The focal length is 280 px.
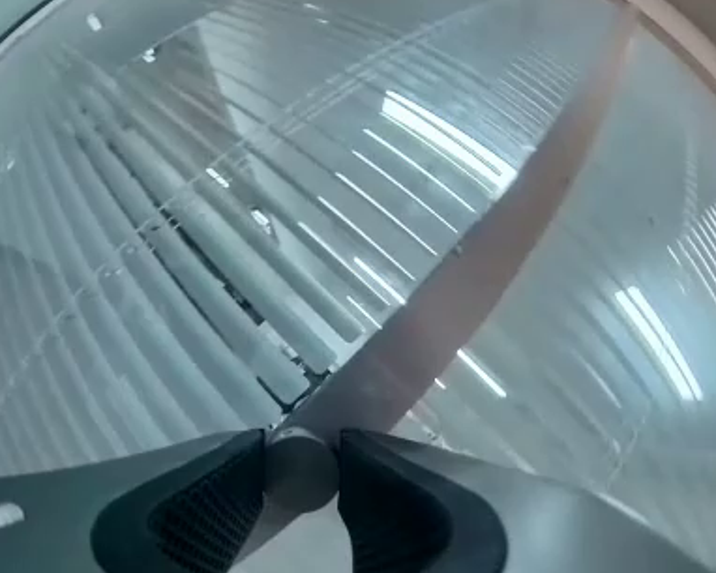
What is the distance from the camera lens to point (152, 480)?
0.05 m

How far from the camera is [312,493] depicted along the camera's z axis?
0.329ft

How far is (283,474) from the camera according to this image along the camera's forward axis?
0.10 metres

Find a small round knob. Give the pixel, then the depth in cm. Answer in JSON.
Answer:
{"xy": [300, 465], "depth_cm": 9.9}

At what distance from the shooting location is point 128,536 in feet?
0.10

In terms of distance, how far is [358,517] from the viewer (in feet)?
0.29

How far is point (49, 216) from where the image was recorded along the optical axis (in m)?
0.17

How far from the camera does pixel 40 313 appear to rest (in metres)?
0.14

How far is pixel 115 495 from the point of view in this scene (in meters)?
0.04
